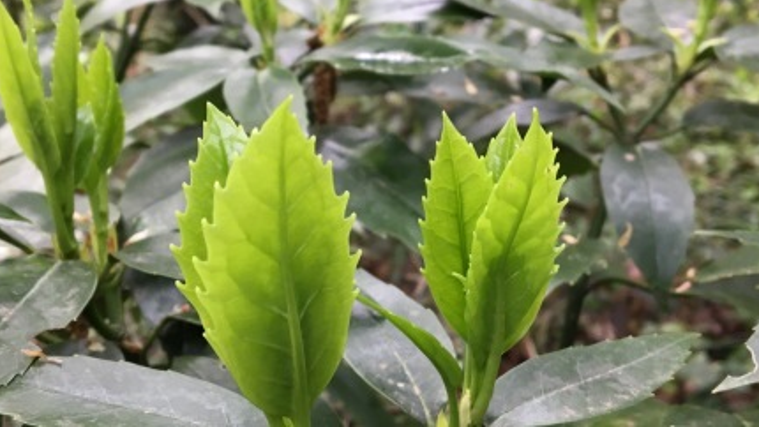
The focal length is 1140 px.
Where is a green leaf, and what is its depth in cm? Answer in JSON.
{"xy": [512, 251], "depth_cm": 35.8}
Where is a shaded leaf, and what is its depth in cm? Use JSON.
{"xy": [648, 207], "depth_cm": 54.9}
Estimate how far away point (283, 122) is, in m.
0.321
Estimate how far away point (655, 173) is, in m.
0.570
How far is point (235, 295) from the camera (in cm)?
33.6
